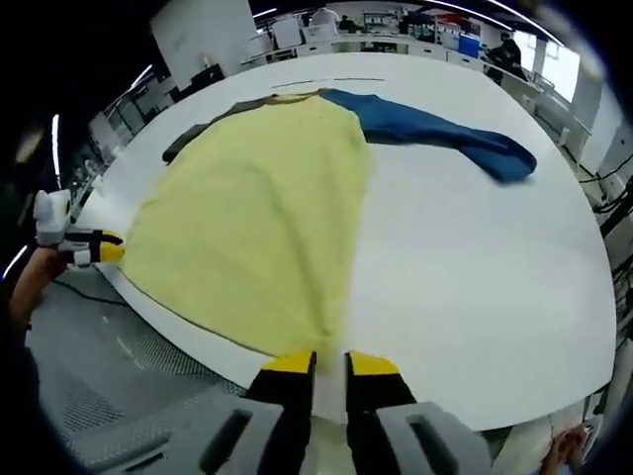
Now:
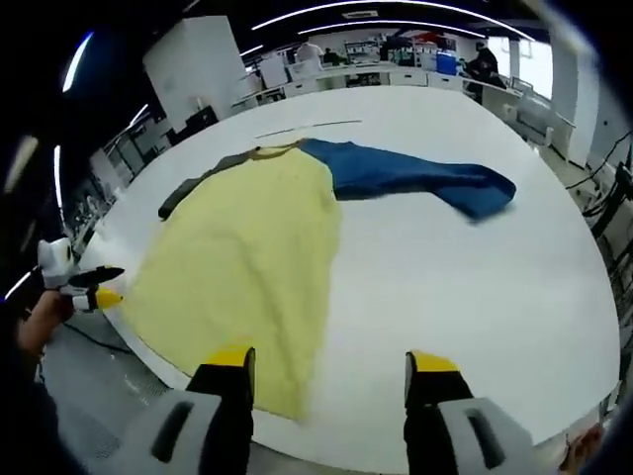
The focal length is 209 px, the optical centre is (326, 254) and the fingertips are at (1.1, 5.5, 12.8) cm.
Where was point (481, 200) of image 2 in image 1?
[505, 166]
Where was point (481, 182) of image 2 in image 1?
[504, 150]
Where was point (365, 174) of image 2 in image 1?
[394, 123]
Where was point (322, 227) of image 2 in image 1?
[353, 164]
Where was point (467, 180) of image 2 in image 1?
[491, 145]
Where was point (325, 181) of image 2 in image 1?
[353, 123]
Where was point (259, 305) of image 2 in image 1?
[281, 235]
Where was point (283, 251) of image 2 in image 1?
[309, 184]
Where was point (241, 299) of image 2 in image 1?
[260, 231]
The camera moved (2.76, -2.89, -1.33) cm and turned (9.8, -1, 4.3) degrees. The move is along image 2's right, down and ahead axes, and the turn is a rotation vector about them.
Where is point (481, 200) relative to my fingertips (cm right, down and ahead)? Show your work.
Match in image 1: (505, 166)
Lens distortion: too large to triangulate
Depth by eye ≈ 19.3 cm
Right of the camera ≈ 18.6 cm
Down from the camera ≈ -6.4 cm
Offset = (right, down, depth) - fingertips = (18.6, -6.4, 19.3) - (1.1, 5.5, 12.8) = (17.5, -11.9, 6.5) cm
If I closed now, would that point be between the fingertips? no
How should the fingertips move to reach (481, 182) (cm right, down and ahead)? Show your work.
Match in image 1: (504, 150)
Lens distortion: too large to triangulate
Depth by eye ≈ 20.4 cm
Right of the camera ≈ 20.1 cm
Down from the camera ≈ -9.3 cm
Offset = (right, down, depth) - fingertips = (20.1, -9.3, 20.4) - (1.1, 5.5, 12.8) = (19.0, -14.8, 7.6) cm
If I closed now, would that point be between the fingertips? no
